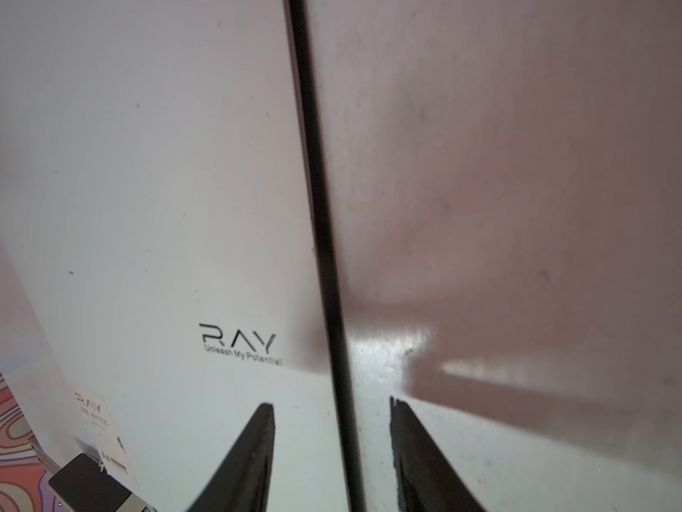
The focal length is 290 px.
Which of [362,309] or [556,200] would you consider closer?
[556,200]

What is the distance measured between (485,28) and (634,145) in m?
0.037

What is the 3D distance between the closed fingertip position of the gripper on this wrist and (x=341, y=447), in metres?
0.042

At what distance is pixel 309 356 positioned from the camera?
113 mm

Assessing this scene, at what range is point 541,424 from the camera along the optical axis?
3.43 inches

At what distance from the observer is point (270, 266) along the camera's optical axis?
0.339 ft

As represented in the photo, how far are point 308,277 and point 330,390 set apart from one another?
0.153 feet

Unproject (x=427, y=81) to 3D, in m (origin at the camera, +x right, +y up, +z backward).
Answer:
(0.020, 0.039, -0.069)

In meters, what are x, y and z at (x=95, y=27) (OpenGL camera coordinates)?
(-0.090, 0.079, -0.101)

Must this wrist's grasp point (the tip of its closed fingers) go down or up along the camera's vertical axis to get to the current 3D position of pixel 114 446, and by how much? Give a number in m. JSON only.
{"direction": "down", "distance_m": 0.108}

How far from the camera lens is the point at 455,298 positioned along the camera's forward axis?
0.086 meters

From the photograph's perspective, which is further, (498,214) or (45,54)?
(45,54)

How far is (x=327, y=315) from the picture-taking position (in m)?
0.106

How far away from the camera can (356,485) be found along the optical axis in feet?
0.434

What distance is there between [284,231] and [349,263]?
0.024 m

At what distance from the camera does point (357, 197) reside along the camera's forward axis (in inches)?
3.37

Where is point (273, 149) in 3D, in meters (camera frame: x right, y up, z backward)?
(-0.021, 0.030, -0.087)

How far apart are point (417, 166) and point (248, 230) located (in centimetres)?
6.0

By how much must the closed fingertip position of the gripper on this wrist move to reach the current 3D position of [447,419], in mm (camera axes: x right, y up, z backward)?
(41, -3, -6)

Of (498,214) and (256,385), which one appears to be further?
(256,385)

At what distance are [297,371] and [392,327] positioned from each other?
0.047 meters

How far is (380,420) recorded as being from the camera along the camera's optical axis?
11.4 cm

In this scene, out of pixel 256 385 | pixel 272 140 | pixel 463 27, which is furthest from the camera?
pixel 256 385

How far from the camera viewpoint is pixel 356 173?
83 mm

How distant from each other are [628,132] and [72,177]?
0.207 metres

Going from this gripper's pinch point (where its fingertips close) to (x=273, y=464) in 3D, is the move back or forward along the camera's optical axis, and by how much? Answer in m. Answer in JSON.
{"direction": "forward", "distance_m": 0.052}

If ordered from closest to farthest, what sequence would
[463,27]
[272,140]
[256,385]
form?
[463,27]
[272,140]
[256,385]
